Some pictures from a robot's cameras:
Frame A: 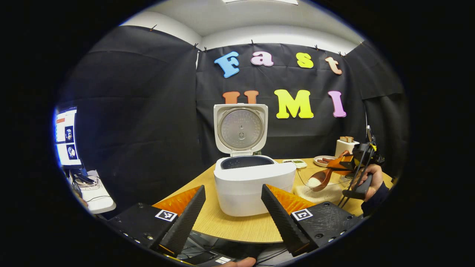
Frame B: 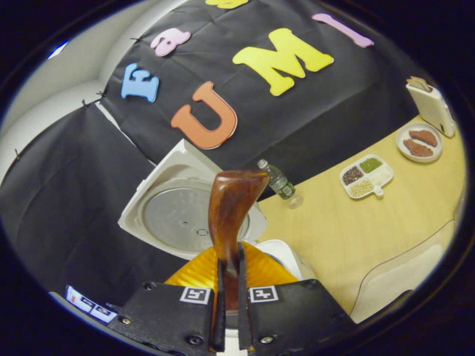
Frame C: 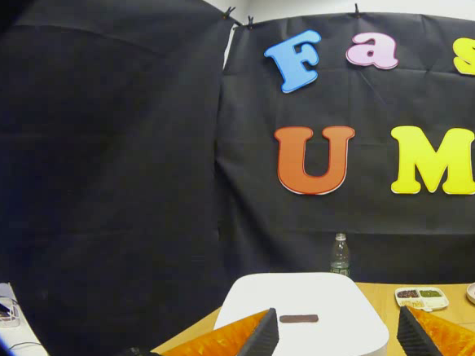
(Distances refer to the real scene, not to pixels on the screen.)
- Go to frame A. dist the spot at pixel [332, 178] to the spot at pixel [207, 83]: 122.9 centimetres
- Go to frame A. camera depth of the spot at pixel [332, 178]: 40.6 centimetres
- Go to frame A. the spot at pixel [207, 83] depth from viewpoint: 97.5 centimetres
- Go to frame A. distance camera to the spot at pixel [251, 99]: 95.8 centimetres
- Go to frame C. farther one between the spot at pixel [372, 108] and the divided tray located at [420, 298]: The spot at pixel [372, 108]
